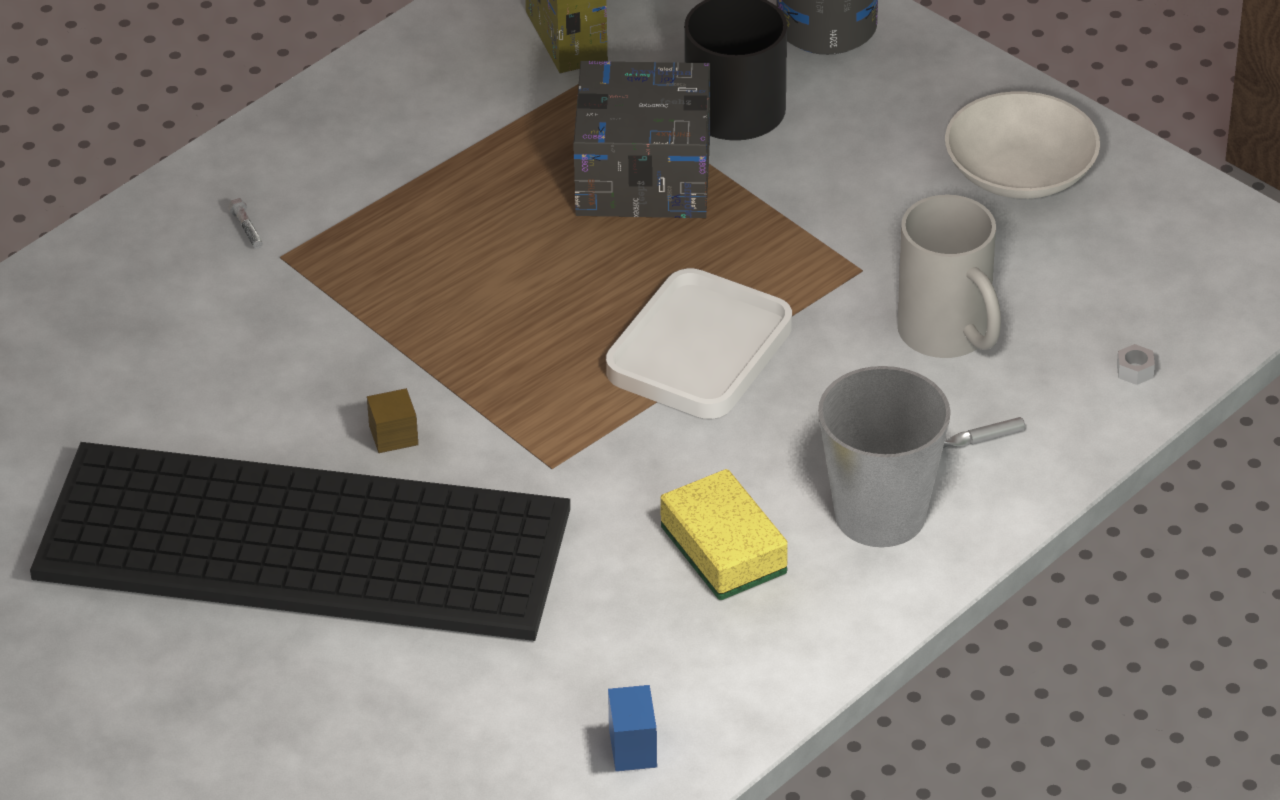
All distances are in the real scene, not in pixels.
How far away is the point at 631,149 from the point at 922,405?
35.7 cm

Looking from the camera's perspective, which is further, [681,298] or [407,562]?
[681,298]

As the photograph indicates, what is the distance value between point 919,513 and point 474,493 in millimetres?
314

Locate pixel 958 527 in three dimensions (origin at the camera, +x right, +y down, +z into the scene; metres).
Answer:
(0.224, 0.090, 2.904)

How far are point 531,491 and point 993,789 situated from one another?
0.948 meters

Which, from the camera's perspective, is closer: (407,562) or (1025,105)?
(407,562)

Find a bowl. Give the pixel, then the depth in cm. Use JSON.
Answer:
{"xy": [1022, 144], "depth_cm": 320.0}

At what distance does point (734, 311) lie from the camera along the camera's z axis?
3064 mm

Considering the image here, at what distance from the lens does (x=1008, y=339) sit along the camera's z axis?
3045 millimetres

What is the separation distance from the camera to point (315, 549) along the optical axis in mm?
2874

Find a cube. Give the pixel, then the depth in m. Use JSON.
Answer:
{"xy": [392, 420], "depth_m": 2.948}

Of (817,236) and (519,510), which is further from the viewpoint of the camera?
(817,236)

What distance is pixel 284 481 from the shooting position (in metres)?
2.922

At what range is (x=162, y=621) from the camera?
284.8 centimetres

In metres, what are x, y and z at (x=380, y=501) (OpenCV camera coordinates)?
(-0.183, 0.072, 2.907)

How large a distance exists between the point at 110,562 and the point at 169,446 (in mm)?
137

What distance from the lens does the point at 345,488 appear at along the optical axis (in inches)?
114.82

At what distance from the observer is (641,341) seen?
9.980 feet

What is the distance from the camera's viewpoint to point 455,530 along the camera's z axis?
9.464 ft
